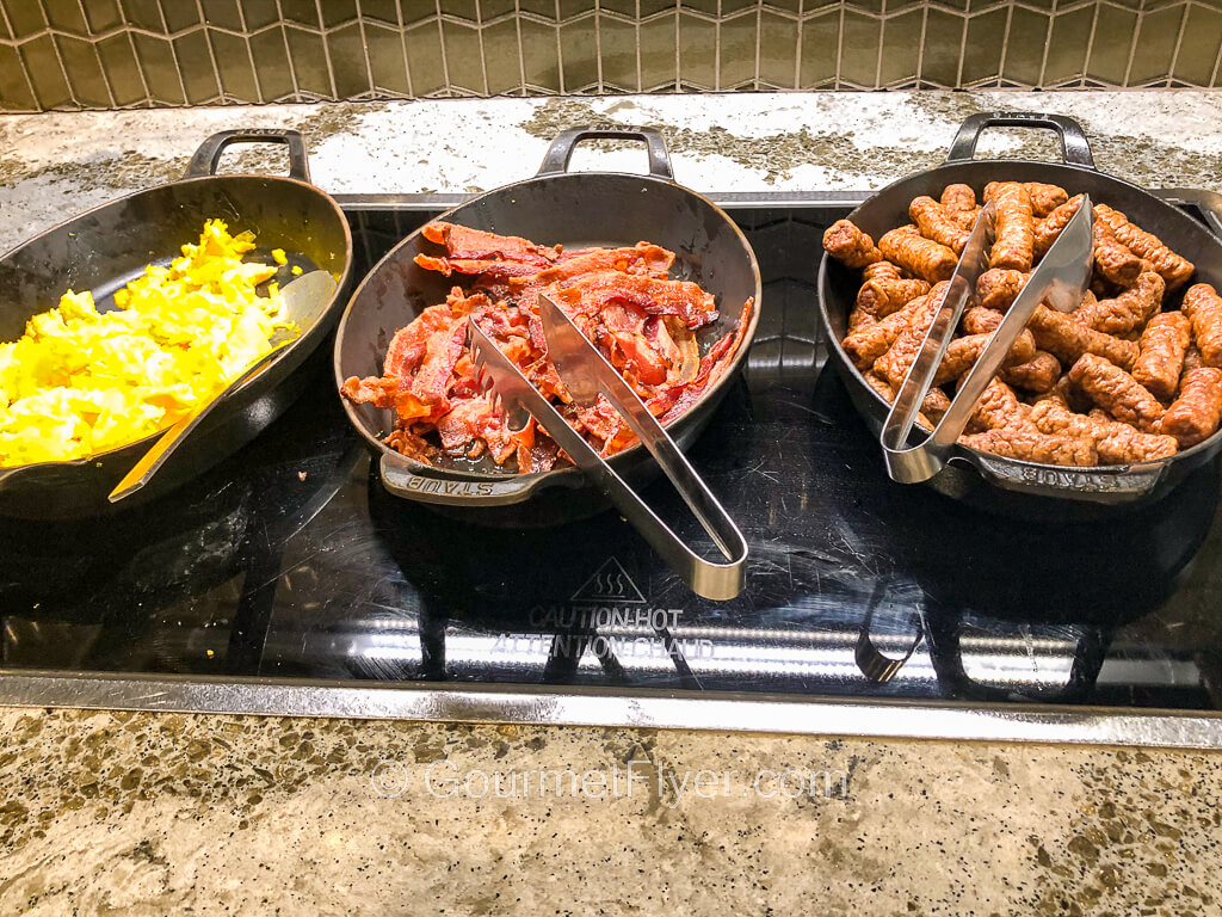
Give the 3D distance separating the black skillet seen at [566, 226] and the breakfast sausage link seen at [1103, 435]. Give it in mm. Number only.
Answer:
401
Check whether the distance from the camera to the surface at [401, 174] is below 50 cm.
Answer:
no
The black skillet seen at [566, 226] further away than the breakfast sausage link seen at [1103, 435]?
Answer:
yes
